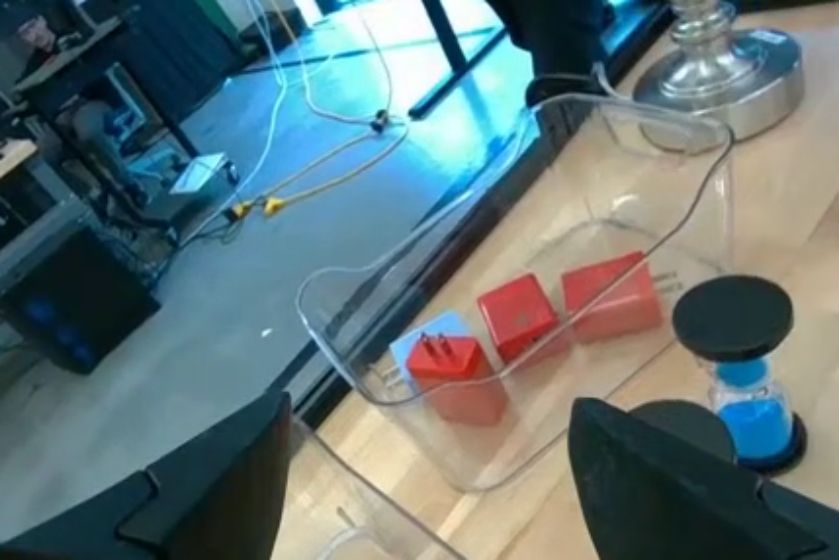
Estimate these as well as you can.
Question: What is the distance that the fingertips are from the black-capped sand timer at (736,312)?
(1) 129 millimetres
(2) 379 millimetres
(3) 221 millimetres
(4) 651 millimetres
Answer: 3

Question: After a 500 millimetres push forward along its pointing axis, is the end effector still shy of the red block at (448,361)?
(1) No
(2) Yes
Answer: 1

Question: Does the red block at (448,361) appear on the left or right relative to the tool tip?
(1) right
(2) left
Answer: 1

